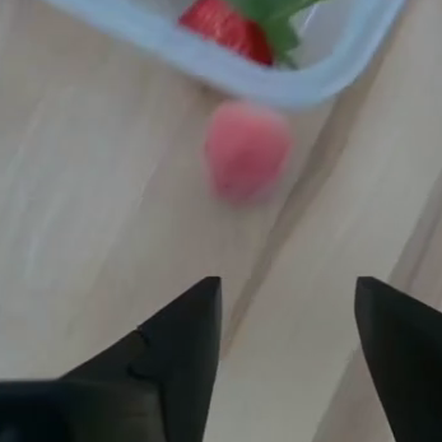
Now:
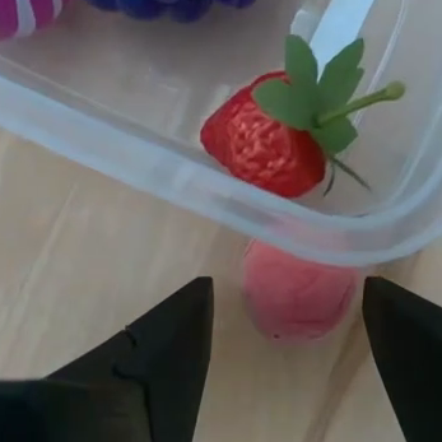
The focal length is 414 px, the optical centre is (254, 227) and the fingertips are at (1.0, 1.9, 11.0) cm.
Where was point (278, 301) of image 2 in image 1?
[230, 153]
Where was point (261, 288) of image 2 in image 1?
[221, 143]
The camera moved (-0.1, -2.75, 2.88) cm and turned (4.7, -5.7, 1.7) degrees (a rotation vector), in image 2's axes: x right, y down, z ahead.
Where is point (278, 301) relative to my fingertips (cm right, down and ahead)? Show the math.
Same point in image 1: (230, 153)
Lens distortion: small
Corrected for the turn = (230, 153) rotated by (-4.7, 5.7, -1.7) degrees = (270, 188)
Parallax in y = 188 - 301 = -113 px
Pixels from centre = 188 - 227 = -39 px
Depth = (focal length · move down - pixels from centre · move ahead) / parallax = (414 · (-2.75) - (-39) · 2.88) / (-113) = (-1138.5 - (-112.32)) / (-113) = -1026.18 / (-113) = 9.1 cm
Right of the camera = (x - centre x) · depth / focal length = (278 - 254) · 9.1 / 414 = 0.5 cm
Down from the camera = (y - centre y) · depth / focal length = (301 - 227) · 9.1 / 414 = 1.6 cm
From the fingertips = (right, down, depth) - fingertips = (0.5, 1.6, 9.1) - (1.0, 1.9, 11.0) = (-0.5, -0.3, -1.9) cm
Between the fingers? yes
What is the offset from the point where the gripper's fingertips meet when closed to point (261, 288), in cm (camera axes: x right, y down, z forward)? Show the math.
Same point in image 1: (221, 143)
Lens distortion: small
Corrected for the turn = (221, 143) rotated by (-4.7, 5.7, -1.7) degrees = (260, 178)
Parallax in y = 178 - 288 = -110 px
Pixels from centre = 178 - 227 = -49 px
Depth = (focal length · move down - pixels from centre · move ahead) / parallax = (414 · (-2.75) - (-49) · 2.88) / (-110) = (-1138.5 - (-141.12)) / (-110) = -997.38 / (-110) = 9.1 cm
Right of the camera = (x - centre x) · depth / focal length = (261 - 254) · 9.1 / 414 = 0.2 cm
Down from the camera = (y - centre y) · depth / focal length = (288 - 227) · 9.1 / 414 = 1.3 cm
From the fingertips = (right, down, depth) - fingertips = (0.2, 1.3, 9.1) - (1.0, 1.9, 11.0) = (-0.8, -0.6, -1.9) cm
Between the fingers? maybe
